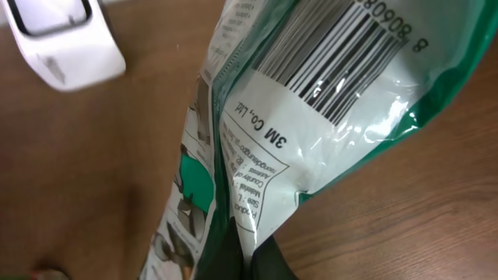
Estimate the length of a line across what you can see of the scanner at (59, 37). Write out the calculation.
True size ≈ 8.8 cm
Edges: (21, 52), (105, 21)
Size in pixels = √((105 - 21)² + (52 - 21)²) = 90 px
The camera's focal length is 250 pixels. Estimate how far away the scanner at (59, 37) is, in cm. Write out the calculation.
Depth = focal length × true size / size in pixels = 250 × 8.8 / 90 = 24.4 cm
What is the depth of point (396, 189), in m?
0.28
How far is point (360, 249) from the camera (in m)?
0.25
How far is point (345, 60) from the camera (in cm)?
7.2
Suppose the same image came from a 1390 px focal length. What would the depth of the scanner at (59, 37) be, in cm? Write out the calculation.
Depth = focal length × true size / size in pixels = 1390 × 8.8 / 90 = 135.9 cm
